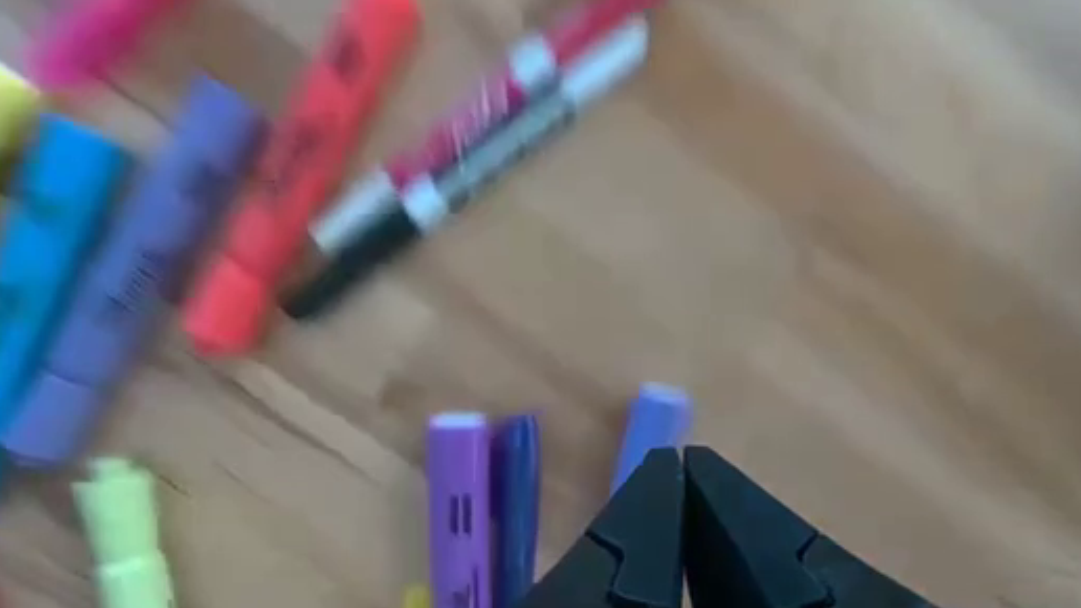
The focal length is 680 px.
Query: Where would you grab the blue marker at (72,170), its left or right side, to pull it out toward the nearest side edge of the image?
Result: left
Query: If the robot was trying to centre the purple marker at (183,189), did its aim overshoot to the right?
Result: yes
